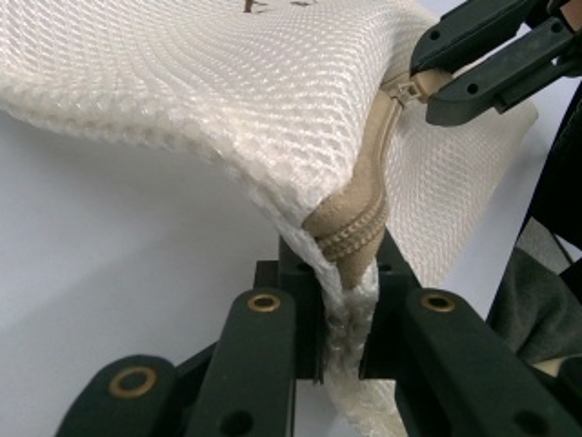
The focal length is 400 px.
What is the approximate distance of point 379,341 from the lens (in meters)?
0.079

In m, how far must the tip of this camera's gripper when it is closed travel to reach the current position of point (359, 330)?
0.038

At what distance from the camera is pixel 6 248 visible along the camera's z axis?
0.314 ft

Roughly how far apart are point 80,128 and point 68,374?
5.6cm

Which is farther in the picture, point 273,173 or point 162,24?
point 162,24

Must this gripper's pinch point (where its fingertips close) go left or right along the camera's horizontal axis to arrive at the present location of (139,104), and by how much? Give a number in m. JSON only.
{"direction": "left", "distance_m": 0.040}

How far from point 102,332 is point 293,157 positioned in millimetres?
65

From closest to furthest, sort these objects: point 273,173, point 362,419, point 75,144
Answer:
point 273,173 → point 362,419 → point 75,144

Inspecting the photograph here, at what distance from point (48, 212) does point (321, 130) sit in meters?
0.077

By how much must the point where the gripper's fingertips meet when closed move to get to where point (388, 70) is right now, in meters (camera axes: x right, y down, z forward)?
(0.022, -0.055, 0.012)

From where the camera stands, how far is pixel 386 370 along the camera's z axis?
0.081 meters

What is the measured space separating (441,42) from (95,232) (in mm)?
115

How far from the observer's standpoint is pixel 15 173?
0.106 m

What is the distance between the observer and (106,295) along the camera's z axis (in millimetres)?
101

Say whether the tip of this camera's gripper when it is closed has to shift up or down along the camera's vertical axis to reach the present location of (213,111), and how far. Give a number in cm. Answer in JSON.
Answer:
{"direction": "up", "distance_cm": 2.9}

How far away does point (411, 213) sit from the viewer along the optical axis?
16.7 cm

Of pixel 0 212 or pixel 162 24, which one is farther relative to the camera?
pixel 162 24

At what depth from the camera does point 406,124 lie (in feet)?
0.596

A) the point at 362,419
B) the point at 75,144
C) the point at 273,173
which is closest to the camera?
the point at 273,173

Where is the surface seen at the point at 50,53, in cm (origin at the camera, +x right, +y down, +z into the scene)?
(-6.2, -4.2, 10.0)

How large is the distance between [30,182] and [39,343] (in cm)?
4.4

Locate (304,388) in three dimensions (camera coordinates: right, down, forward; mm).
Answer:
(3, 43, 100)

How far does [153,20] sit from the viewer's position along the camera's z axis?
130 mm

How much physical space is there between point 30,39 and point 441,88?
0.380 ft

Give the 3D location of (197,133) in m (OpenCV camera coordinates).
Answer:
(-0.018, -0.017, 0.077)

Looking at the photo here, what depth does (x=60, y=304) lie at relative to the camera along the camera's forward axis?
0.095 m
